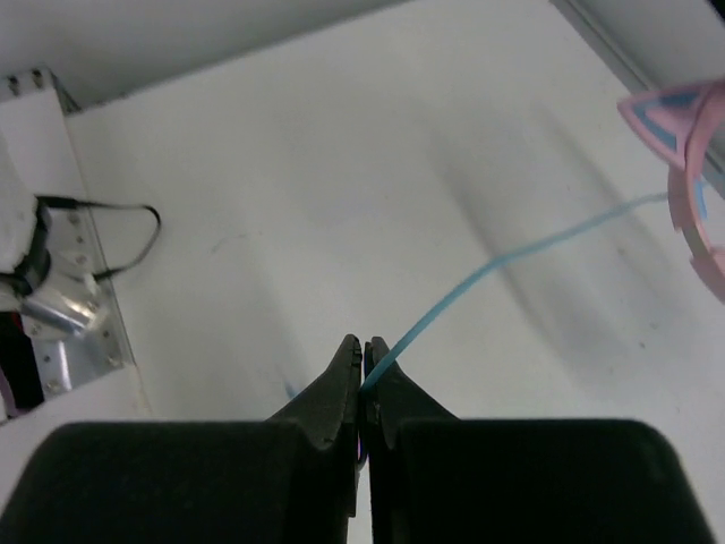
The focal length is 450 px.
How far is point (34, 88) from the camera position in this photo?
585 millimetres

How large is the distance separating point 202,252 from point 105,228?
4.56 inches

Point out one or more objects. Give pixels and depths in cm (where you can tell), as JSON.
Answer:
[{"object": "headband", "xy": [685, 170], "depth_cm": 24.2}, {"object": "metal base plate", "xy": [68, 323], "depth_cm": 44.5}, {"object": "thin teal-blue cable", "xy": [510, 255]}]

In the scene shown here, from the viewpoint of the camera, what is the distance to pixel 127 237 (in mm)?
501

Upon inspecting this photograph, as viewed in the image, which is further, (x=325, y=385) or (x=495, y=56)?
(x=495, y=56)

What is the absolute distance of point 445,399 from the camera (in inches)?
17.53

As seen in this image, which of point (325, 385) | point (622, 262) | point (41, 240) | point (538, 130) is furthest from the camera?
point (538, 130)

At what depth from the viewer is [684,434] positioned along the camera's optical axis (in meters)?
0.434

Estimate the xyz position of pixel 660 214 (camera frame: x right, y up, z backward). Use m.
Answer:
(0.352, 0.069, -0.521)

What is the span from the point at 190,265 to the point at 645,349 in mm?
496

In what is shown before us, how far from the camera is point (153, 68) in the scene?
26.88 inches

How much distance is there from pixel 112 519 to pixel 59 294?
1.571 feet

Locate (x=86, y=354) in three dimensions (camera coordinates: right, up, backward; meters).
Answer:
(-0.280, -0.082, -0.448)

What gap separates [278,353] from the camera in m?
0.460

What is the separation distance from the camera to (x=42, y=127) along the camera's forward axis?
0.552 metres

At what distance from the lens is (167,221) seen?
0.508 meters

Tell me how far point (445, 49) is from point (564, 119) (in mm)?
186

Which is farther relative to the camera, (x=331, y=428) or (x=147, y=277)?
(x=147, y=277)
